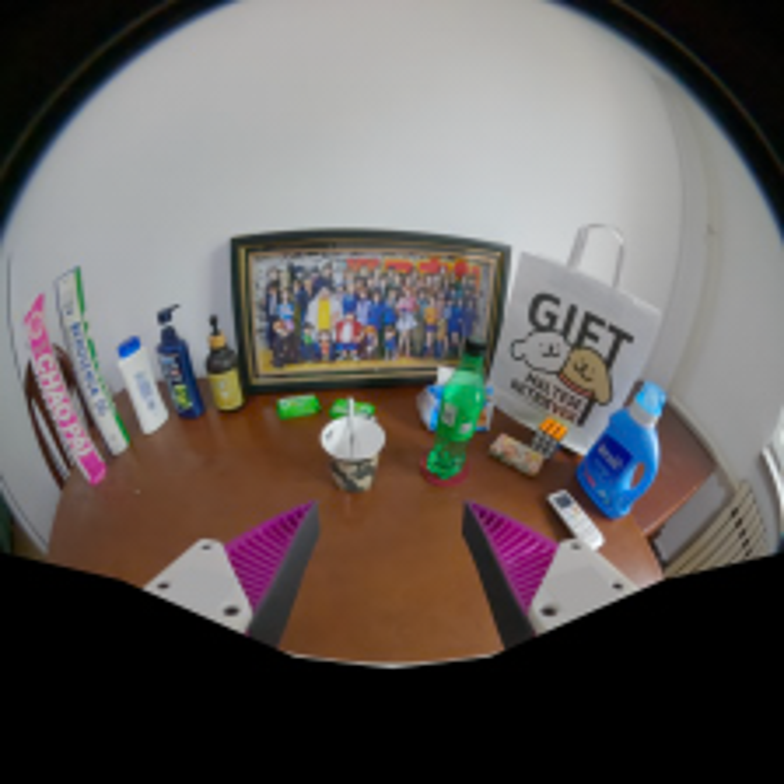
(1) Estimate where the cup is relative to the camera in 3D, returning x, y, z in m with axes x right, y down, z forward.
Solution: (-0.065, 0.088, 0.483)
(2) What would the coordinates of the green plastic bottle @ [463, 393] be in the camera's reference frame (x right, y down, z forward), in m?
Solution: (0.096, 0.004, 0.405)
